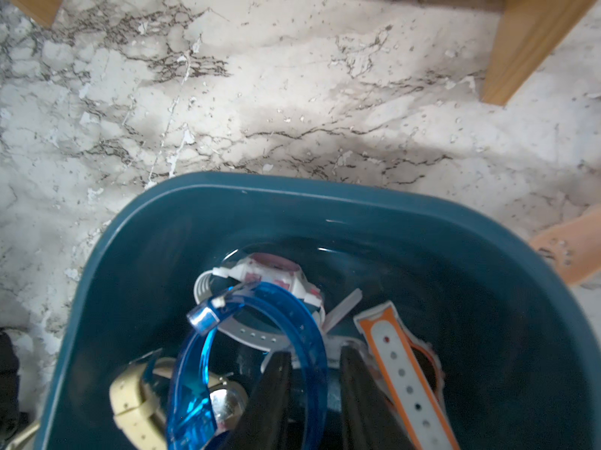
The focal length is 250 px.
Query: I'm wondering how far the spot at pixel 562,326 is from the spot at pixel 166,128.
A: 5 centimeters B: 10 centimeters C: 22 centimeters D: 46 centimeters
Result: C
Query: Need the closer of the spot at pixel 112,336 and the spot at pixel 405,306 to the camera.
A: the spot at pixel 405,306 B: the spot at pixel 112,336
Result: B
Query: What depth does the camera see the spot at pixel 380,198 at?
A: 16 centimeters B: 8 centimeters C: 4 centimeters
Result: B
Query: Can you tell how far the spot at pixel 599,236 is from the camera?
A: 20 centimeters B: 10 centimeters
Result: B
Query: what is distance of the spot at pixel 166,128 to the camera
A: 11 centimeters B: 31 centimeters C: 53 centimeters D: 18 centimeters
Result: D
